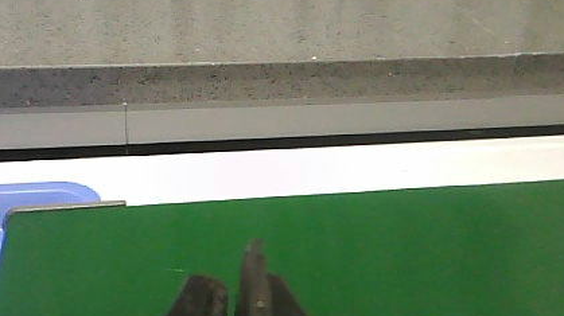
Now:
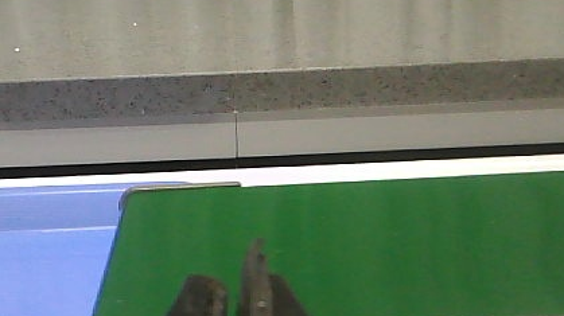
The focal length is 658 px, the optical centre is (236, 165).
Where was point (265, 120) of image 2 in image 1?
[155, 111]
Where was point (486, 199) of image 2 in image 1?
[353, 220]
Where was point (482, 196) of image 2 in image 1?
[350, 217]
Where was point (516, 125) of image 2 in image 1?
[391, 117]
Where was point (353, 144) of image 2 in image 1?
[241, 134]
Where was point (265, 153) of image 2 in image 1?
[156, 142]
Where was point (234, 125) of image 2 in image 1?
[123, 113]
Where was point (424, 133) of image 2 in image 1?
[308, 124]
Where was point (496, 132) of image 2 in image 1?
[373, 123]
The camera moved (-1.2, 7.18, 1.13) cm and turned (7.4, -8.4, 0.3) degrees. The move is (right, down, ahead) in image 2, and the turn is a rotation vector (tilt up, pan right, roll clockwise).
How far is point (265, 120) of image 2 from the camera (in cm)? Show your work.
In image 1: (155, 111)
Lens distortion: small
Without the rotation = (155, 111) rotated by (-7.4, 8.4, -0.3) degrees = (252, 197)
Disparity in y = 197 − 120 = 77 px
Pixels from centre = 197 − 165 = 32 px
Depth = (focal length × move down − pixels from centre × move ahead) / disparity = (658 × 7.18 − 32 × 1.13) / 77 = (4724.44 − 36.16) / 77 = 4688.28 / 77 = 60.9 cm
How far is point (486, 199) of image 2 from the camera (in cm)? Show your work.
In image 1: (353, 220)
Lens distortion: small
Without the rotation = (353, 220) rotated by (-7.4, 8.4, -0.3) degrees = (460, 310)
Disparity in y = 310 − 199 = 111 px
Pixels from centre = 310 − 165 = 145 px
Depth = (focal length × move down − pixels from centre × move ahead) / disparity = (658 × 7.18 − 145 × 1.13) / 111 = (4724.44 − 163.85) / 111 = 4560.59 / 111 = 41.1 cm
